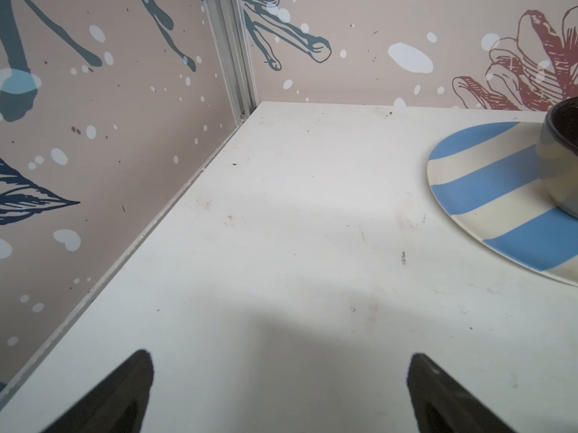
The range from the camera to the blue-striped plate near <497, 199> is 23 centimetres.
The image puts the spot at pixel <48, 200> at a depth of 23 centimetres.
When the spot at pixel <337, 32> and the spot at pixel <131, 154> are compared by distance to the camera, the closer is the spot at pixel <131, 154>.
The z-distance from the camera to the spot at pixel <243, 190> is 29 centimetres.
